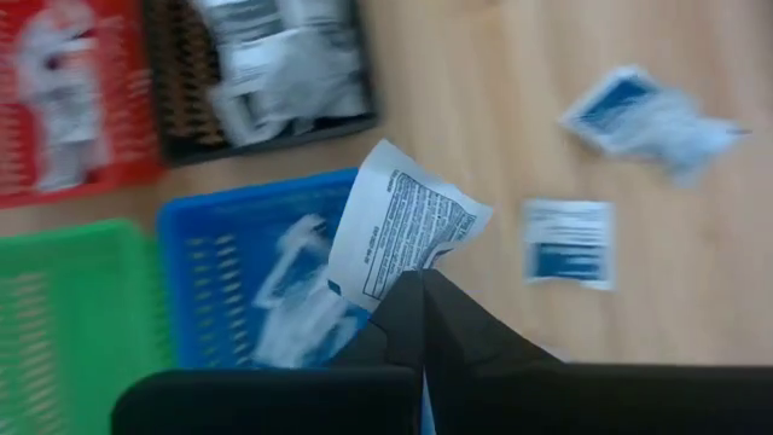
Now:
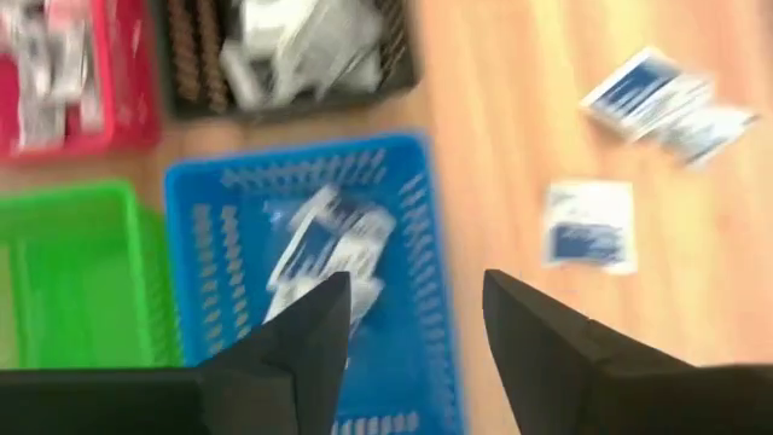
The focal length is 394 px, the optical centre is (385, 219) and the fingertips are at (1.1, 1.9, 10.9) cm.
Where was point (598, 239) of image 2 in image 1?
[578, 256]
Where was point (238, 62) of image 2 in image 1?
[225, 103]
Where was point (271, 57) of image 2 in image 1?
[255, 96]
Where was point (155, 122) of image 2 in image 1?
[155, 159]
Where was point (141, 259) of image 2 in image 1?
[145, 285]
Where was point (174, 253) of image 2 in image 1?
[171, 281]
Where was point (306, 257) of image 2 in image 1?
[295, 277]
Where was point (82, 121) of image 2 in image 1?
[95, 161]
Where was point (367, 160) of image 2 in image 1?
[345, 190]
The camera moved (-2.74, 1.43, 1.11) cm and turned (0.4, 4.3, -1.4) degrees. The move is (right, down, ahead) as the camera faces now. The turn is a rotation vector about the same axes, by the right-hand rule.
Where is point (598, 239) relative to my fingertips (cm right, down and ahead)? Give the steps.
In image 1: (578, 256)
Lens distortion: small
With the camera's turn undone = (578, 256) rotated by (-0.4, -4.3, 1.4) degrees = (542, 262)
Disparity in x = 542 - 598 = -56 px
Pixels from centre = 542 - 385 = 157 px
Depth = (focal length * move right - pixels from centre * move ahead) / disparity = (394 * (-2.74) - 157 * 1.11) / (-56) = (-1079.56 - 174.27) / (-56) = -1253.83 / (-56) = 22.4 cm
Right of the camera = (x - centre x) * depth / focal length = (598 - 385) * 22.4 / 394 = 12.1 cm
Down from the camera = (y - centre y) * depth / focal length = (239 - 219) * 22.4 / 394 = 1.1 cm
From the fingertips = (right, down, depth) - fingertips = (12.1, 1.1, 22.4) - (1.1, 1.9, 10.9) = (11.0, -0.8, 11.5) cm
If I closed now, would that point be between the fingertips? no
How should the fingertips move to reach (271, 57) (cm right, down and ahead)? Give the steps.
In image 1: (255, 96)
Lens distortion: small
With the camera's turn undone = (255, 96) rotated by (-0.4, -4.3, 1.4) degrees = (225, 92)
Disparity in x = 225 - 271 = -46 px
Pixels from centre = 225 - 385 = -160 px
Depth = (focal length * move right - pixels from centre * move ahead) / disparity = (394 * (-2.74) - (-160) * 1.11) / (-46) = (-1079.56 - (-177.6)) / (-46) = -901.96 / (-46) = 19.6 cm
Right of the camera = (x - centre x) * depth / focal length = (271 - 385) * 19.6 / 394 = -5.7 cm
Down from the camera = (y - centre y) * depth / focal length = (57 - 219) * 19.6 / 394 = -8.1 cm
From the fingertips = (right, down, depth) - fingertips = (-5.7, -8.1, 19.6) - (1.1, 1.9, 10.9) = (-6.8, -10.0, 8.7) cm
If I closed now, would that point be between the fingertips? no
